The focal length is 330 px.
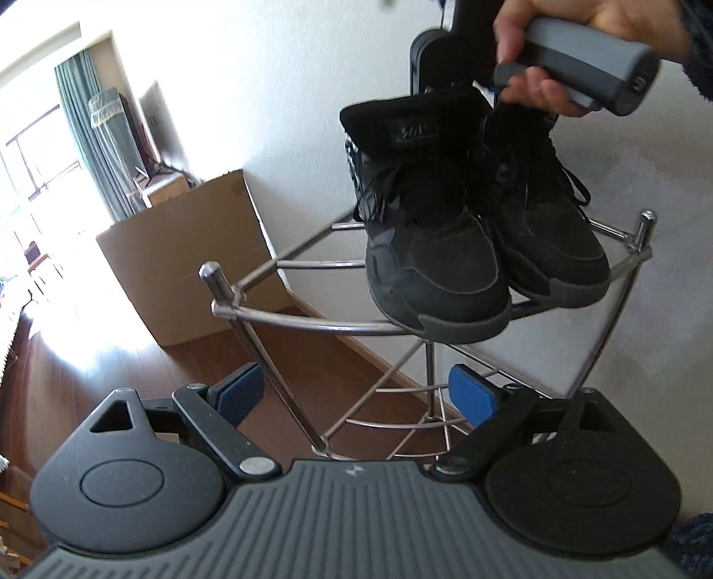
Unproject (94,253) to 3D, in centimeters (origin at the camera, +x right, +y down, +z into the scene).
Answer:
(-293.4, -42.3, 284.3)

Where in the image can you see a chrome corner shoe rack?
(285, 318)

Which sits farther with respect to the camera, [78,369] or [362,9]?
[78,369]

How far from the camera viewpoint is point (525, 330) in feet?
1.66

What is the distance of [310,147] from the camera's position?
0.71m

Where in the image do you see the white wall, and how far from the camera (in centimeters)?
[276, 89], 66.4 centimeters

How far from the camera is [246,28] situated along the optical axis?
0.59 meters

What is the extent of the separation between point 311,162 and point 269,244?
66.0 centimetres

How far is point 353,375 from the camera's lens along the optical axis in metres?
1.20

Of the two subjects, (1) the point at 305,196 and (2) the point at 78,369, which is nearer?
(1) the point at 305,196

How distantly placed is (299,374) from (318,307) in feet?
0.89

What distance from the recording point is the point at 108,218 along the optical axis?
3.18 m

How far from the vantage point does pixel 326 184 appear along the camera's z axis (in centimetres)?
75.3

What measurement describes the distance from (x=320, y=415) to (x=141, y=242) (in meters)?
1.01

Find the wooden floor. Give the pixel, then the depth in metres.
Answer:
[89,378], 1.415 metres

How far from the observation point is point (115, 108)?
2431mm

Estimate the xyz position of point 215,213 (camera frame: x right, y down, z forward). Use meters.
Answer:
(-0.570, -0.312, 1.223)

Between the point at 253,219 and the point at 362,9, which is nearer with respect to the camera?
the point at 362,9

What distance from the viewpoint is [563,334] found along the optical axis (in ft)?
1.46

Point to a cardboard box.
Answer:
[187,262]

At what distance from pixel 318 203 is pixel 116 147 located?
331.5cm
